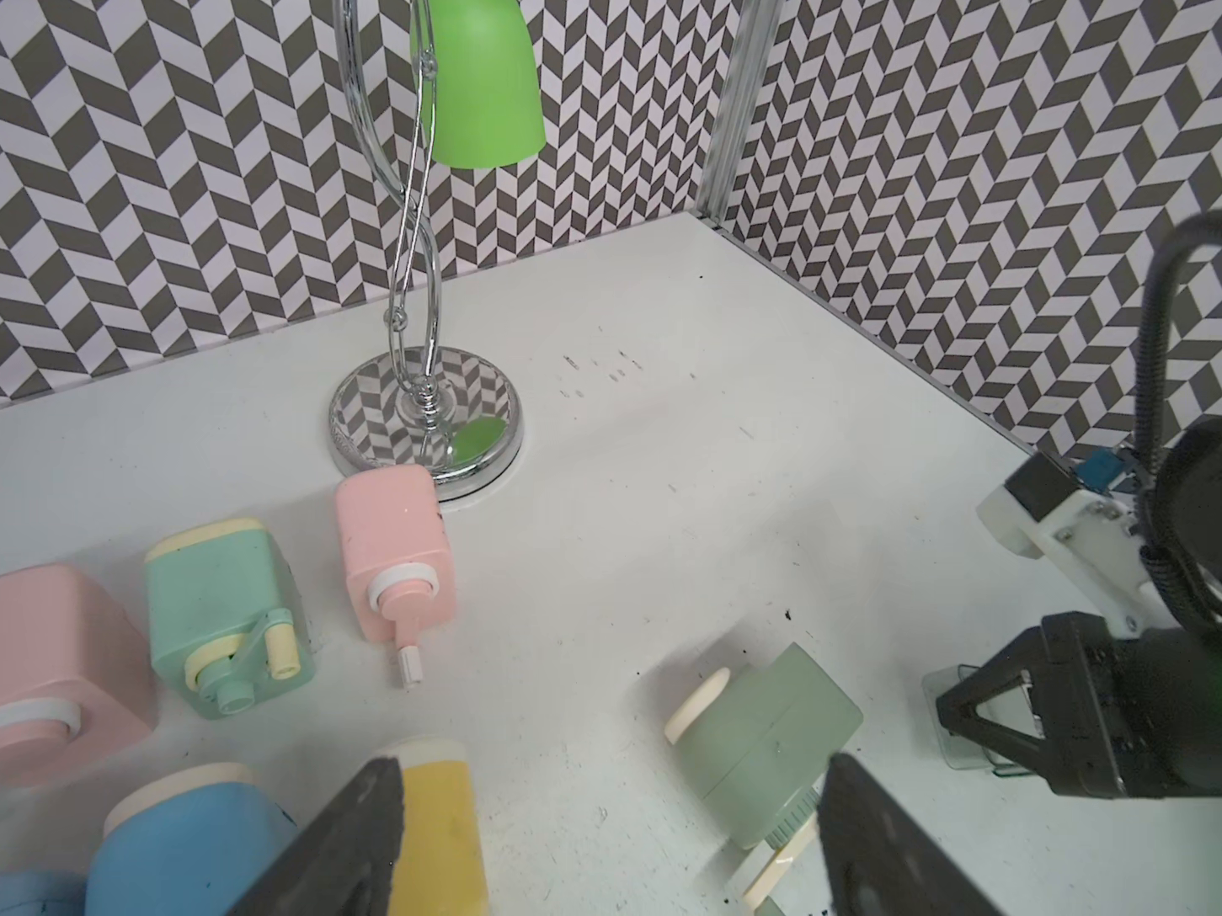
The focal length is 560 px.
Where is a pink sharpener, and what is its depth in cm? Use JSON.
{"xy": [390, 521], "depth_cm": 30.4}
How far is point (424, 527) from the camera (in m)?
0.31
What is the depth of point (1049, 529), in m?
0.27
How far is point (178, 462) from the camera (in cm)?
40.7
